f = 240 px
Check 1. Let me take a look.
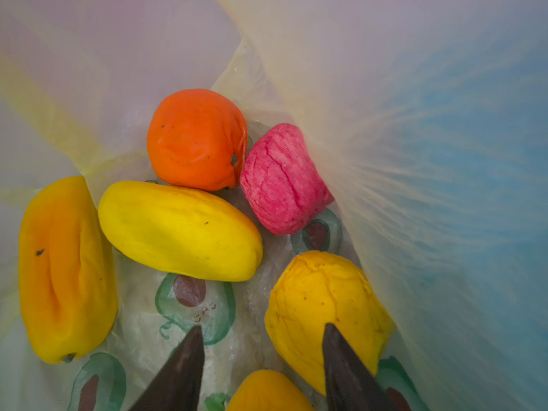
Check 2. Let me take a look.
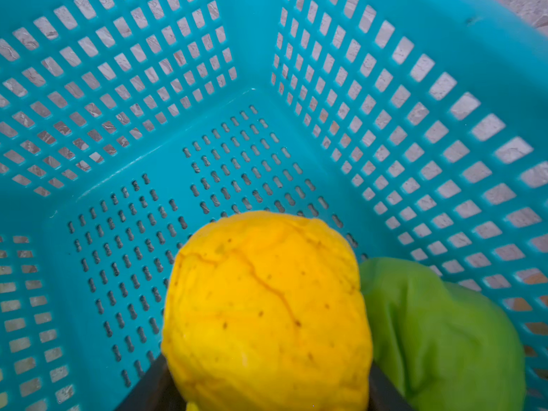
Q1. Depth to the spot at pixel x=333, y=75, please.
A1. 133 mm

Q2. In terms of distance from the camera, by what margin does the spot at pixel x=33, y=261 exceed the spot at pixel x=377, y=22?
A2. 50 mm

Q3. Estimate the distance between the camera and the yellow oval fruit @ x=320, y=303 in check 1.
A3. 122 mm

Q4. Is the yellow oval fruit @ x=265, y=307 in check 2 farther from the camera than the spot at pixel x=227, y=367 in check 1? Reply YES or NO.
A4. NO

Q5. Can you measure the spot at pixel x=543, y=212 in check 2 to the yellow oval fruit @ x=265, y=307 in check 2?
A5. 100 mm

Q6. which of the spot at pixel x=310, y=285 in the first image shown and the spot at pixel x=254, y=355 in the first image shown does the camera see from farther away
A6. the spot at pixel x=254, y=355 in the first image shown

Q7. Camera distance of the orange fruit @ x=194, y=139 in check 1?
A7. 157 mm

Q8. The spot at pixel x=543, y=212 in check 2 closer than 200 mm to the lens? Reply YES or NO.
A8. YES

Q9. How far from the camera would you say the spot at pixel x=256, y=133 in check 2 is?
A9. 187 mm

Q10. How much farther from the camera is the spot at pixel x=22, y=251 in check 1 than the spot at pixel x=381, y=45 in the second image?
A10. 45 mm

